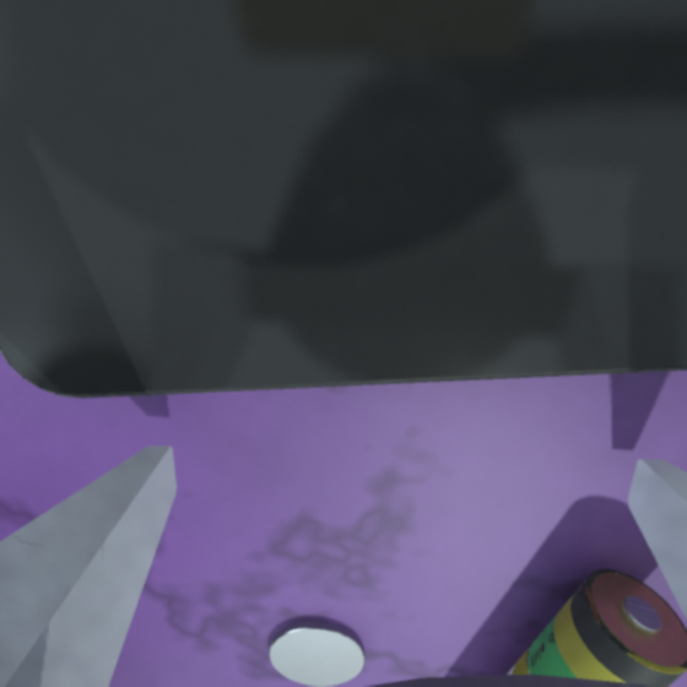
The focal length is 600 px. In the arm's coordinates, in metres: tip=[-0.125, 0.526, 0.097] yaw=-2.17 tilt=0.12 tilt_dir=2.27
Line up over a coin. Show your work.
Coin: pixel (317, 653)
Spot straight below the gripper: (401, 447)
Error right in the picture: about -0.015 m
Error up in the picture: about -0.060 m
Picture right, in the arm's axes = (cos(yaw), sin(yaw)) = (cos(-2.17), sin(-2.17)) = (-0.564, -0.826)
Picture up, in the arm's axes = (-sin(yaw), cos(yaw)) = (0.826, -0.564)
Move = error right * picture right + error up * picture up = -0.015 * (-0.564, -0.826) + (-0.060) * (0.826, -0.564) = (-0.041, 0.046) m
New position = tip + move = (-0.125, 0.526) + (-0.041, 0.046) = (-0.166, 0.572) m
Length of the move = sqrt((-0.041)^2 + 0.046^2) = 0.062 m
Lined up already (within 0.02 m)? 0.062 >= 0.02, so no
